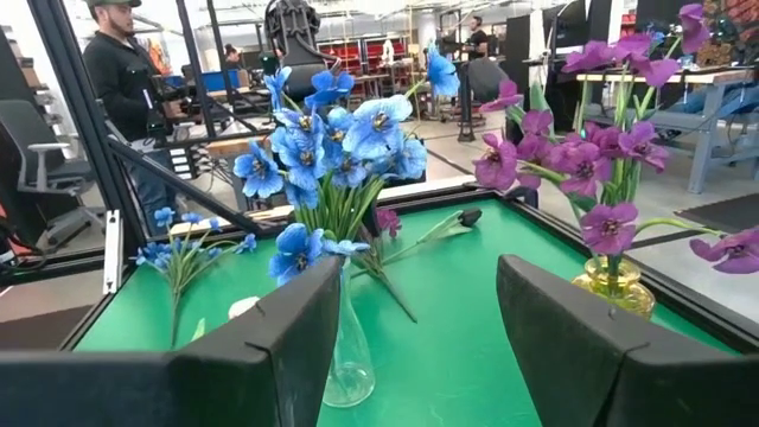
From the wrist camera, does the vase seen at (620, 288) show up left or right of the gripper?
Right
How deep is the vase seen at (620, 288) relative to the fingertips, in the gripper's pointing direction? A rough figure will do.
8 inches
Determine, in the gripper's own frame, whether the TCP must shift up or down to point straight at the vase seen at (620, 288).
Down
